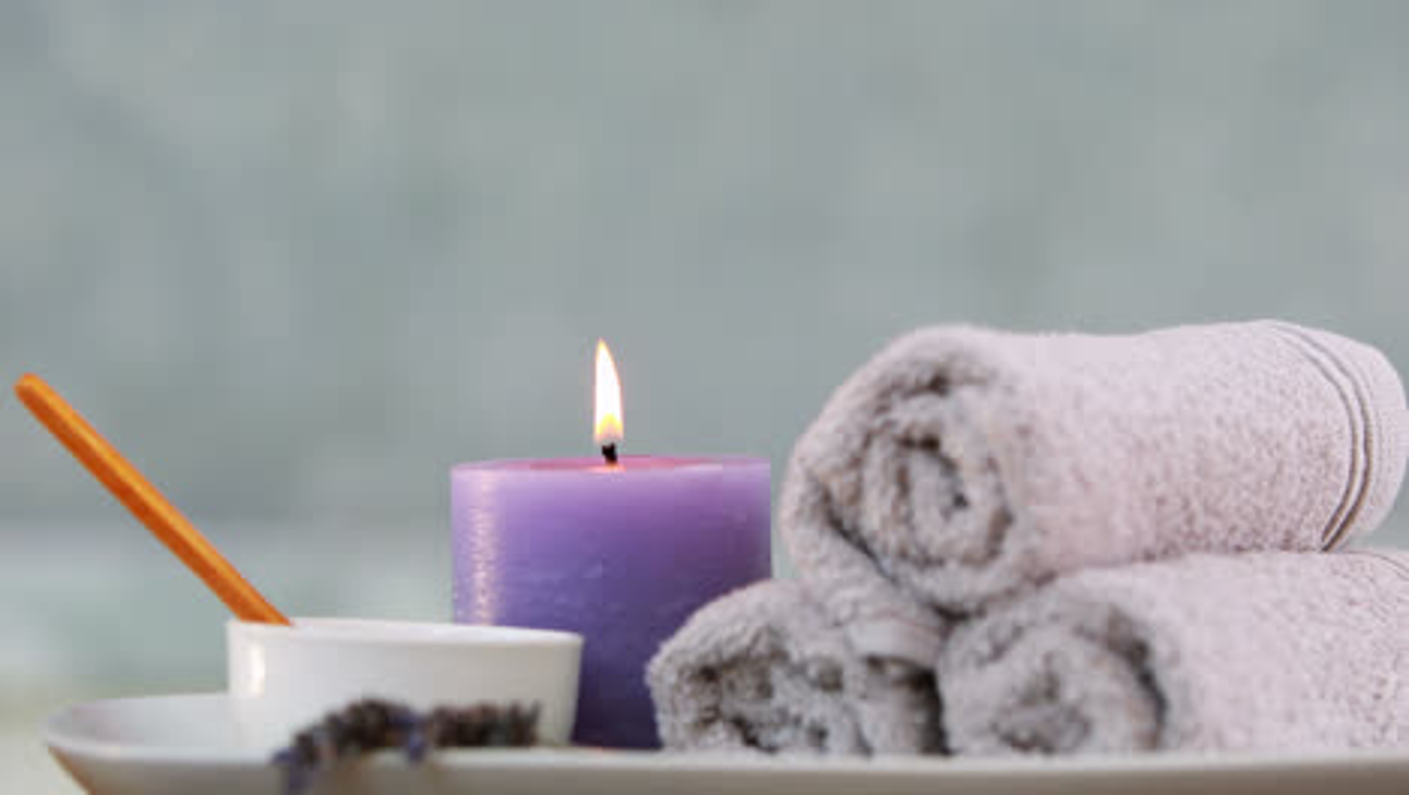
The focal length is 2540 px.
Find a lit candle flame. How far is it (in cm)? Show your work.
Position in the image: (606, 399)
Edge pixels: (600, 341), (609, 444)
Apparent size = √((609 - 600)² + (444 - 341)²) = 103 px
Physical size ≈ 2.5 cm
Distance = focal length × physical size / apparent size = 2540 × 2.5 / 103 = 61.7 cm
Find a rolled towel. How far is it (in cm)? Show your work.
Position in the image: (784, 685)
Edge pixels: (651, 660), (937, 712)
Apparent size = √((937 - 651)² + (712 - 660)²) = 291 px
Physical size ≈ 5.9 cm
Distance = focal length × physical size / apparent size = 2540 × 5.9 / 291 = 51.5 cm
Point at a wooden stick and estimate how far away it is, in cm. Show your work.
Position in the image: (146, 501)
Edge pixels: (19, 380), (287, 621)
Apparent size = √((287 - 19)² + (621 - 380)²) = 360 px
Physical size ≈ 7.8 cm
Distance = focal length × physical size / apparent size = 2540 × 7.8 / 360 = 55.0 cm
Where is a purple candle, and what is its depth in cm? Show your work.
Position in the image: (606, 558)
Edge pixels: (456, 579), (769, 534)
Apparent size = √((769 - 456)² + (579 - 534)²) = 316 px
Physical size ≈ 7.0 cm
Distance = focal length × physical size / apparent size = 2540 × 7.0 / 316 = 56.3 cm
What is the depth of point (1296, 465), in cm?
53.1
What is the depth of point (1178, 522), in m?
0.503
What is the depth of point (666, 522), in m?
0.561
